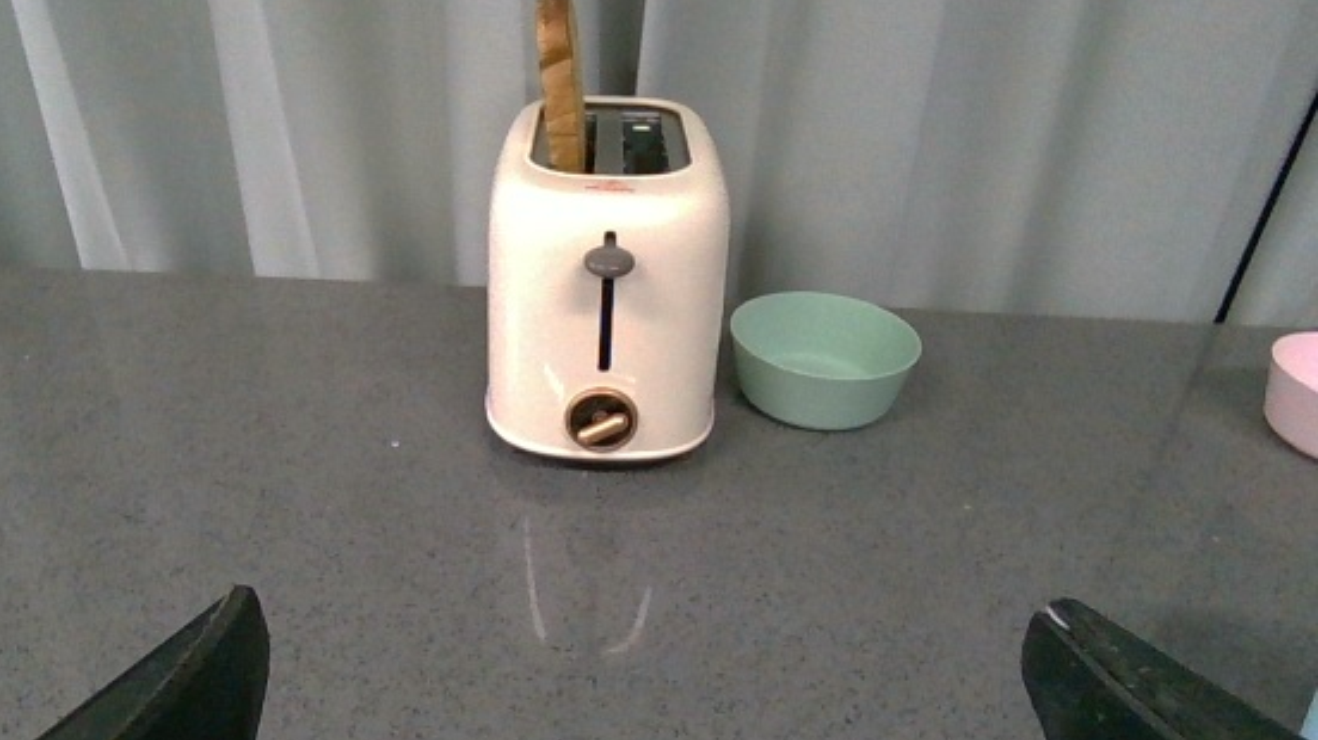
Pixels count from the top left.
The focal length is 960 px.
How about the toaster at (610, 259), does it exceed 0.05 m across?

yes

